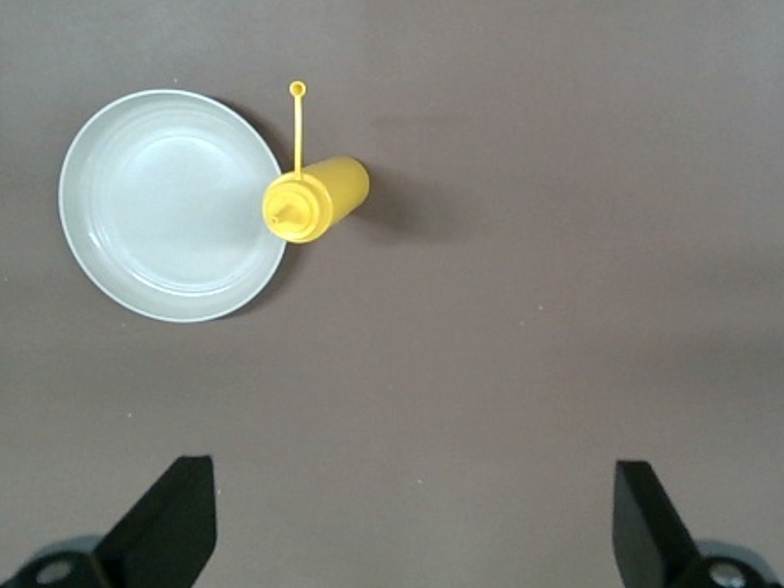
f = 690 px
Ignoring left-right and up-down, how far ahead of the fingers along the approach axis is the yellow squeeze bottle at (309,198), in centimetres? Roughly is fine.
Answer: Around 28 centimetres
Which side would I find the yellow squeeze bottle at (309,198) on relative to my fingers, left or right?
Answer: Left
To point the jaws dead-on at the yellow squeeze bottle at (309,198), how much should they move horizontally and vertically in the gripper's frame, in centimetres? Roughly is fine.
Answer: Left 9 centimetres, then up 5 centimetres
